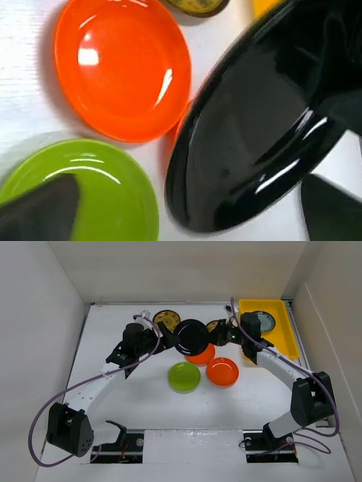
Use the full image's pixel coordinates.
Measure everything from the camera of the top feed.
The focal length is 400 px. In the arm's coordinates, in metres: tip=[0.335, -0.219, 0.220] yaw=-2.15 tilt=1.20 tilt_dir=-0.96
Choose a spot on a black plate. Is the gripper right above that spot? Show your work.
Black plate: at (281, 93)
Where the gripper would land: (7, 193)
Error right in the picture ~ 0.075 m
Error up in the picture ~ 0.050 m
Picture right, in the arm's axes = (cos(yaw), sin(yaw)) = (cos(-2.15), sin(-2.15)) = (-0.547, -0.837)
Picture up, in the arm's axes = (-sin(yaw), cos(yaw)) = (0.837, -0.547)
Move = error right * picture right + error up * picture up = 0.075 * (-0.547, -0.837) + 0.050 * (0.837, -0.547) = (0.001, -0.090) m
New position = tip + move = (0.335, -0.219) + (0.001, -0.090) = (0.336, -0.309) m
Length of the move = sqrt(0.001**2 + (-0.090)**2) = 0.090 m
Lined up (within 0.02 m)? 0.090 >= 0.02, so no
